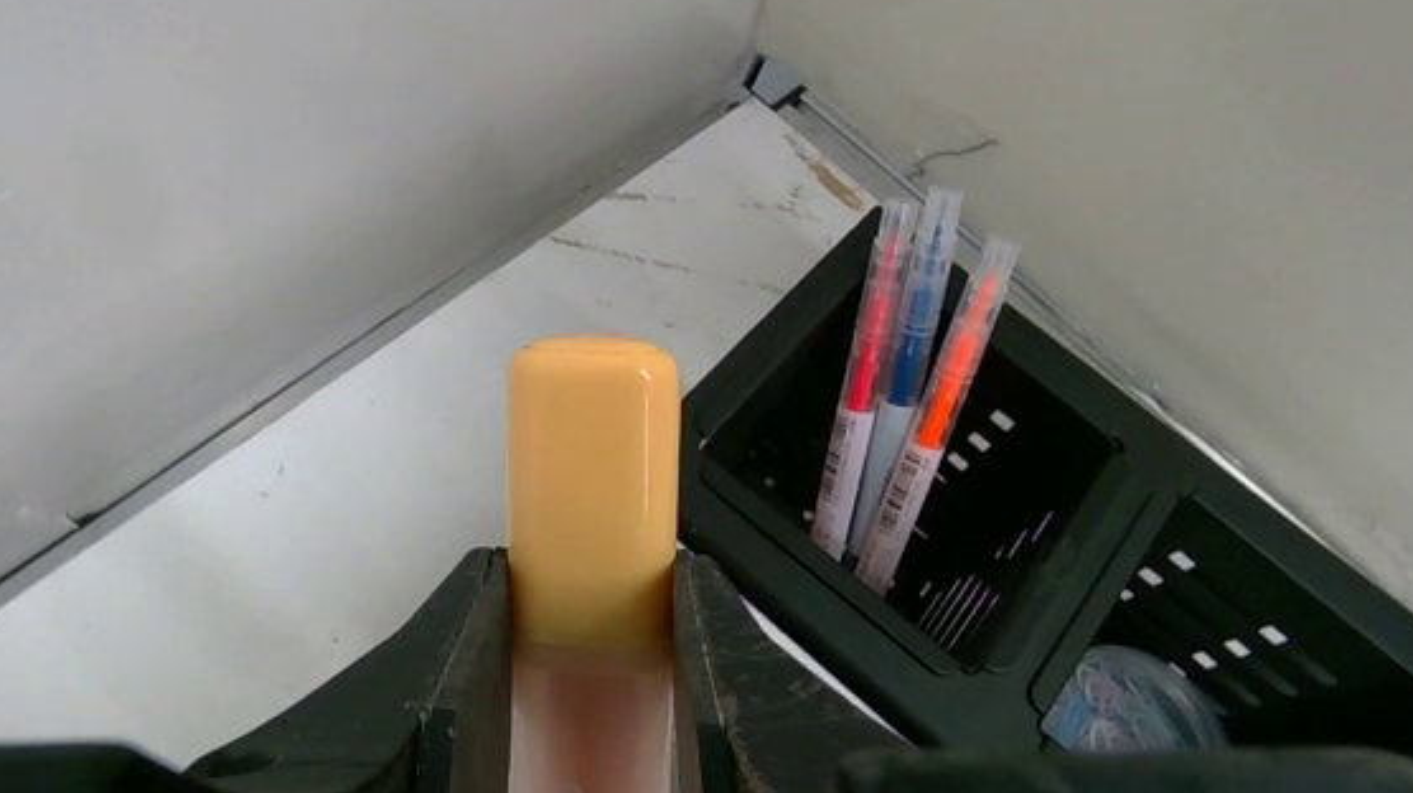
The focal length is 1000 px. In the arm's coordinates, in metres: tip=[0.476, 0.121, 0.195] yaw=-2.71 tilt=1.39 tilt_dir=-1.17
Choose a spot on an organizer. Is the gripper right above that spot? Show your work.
Organizer: pixel (1078, 527)
Spot straight below the gripper: (603, 572)
Error right in the image: about 0.116 m
Error up in the image: about 0.038 m
Image right, in the arm's axes = (cos(yaw), sin(yaw)) = (cos(-2.71), sin(-2.71)) = (-0.908, -0.418)
Image up, in the arm's axes = (-sin(yaw), cos(yaw)) = (0.418, -0.908)
Move = error right * image right + error up * image up = 0.116 * (-0.908, -0.418) + 0.038 * (0.418, -0.908) = (-0.089, -0.083) m
New position = tip + move = (0.476, 0.121) + (-0.089, -0.083) = (0.387, 0.038) m
Length of the move = sqrt((-0.089)^2 + (-0.083)^2) = 0.122 m
Lined up (within 0.02 m)? 0.122 >= 0.02, so no
